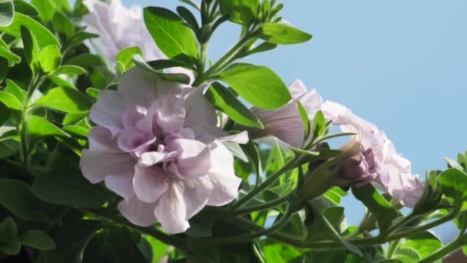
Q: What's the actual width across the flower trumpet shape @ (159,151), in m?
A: Approx. 0.062 metres.
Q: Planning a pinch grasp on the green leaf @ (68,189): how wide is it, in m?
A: Approx. 0.015 metres.
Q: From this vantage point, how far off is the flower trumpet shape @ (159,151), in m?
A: Approx. 0.414 metres.
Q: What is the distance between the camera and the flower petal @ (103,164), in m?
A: Approx. 0.415 metres.
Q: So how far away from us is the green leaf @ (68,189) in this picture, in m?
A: Approx. 0.443 metres.
